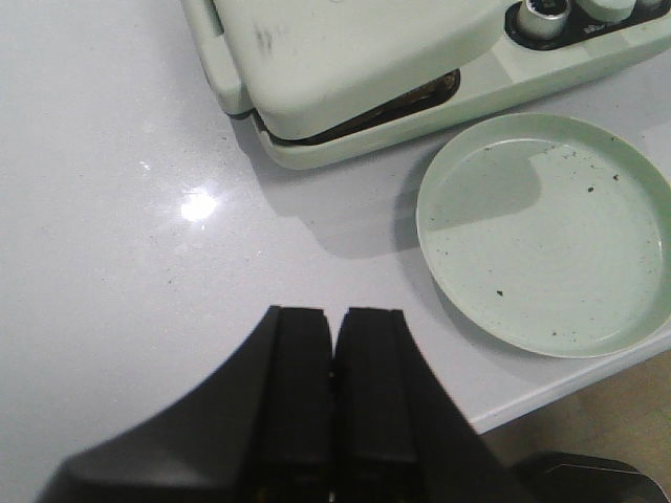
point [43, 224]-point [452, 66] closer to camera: point [452, 66]
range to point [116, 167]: 16.0 in
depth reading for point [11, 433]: 12.9 in
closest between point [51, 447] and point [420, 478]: point [420, 478]
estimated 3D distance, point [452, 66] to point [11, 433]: 14.2 in
